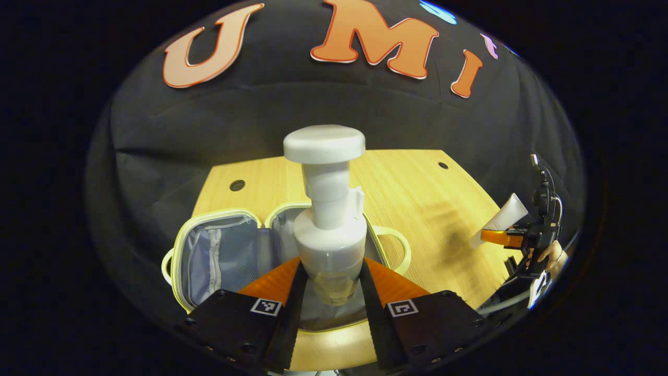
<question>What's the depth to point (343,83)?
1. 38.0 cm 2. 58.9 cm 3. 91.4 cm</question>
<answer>1</answer>
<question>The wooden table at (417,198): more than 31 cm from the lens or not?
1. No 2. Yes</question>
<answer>2</answer>
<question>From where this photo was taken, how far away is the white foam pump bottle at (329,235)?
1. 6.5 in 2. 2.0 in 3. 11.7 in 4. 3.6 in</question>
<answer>4</answer>
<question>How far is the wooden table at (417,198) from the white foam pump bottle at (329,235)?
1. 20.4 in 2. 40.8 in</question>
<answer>1</answer>
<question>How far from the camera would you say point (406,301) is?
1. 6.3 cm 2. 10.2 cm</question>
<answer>1</answer>
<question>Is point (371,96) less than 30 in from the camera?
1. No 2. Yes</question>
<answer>2</answer>
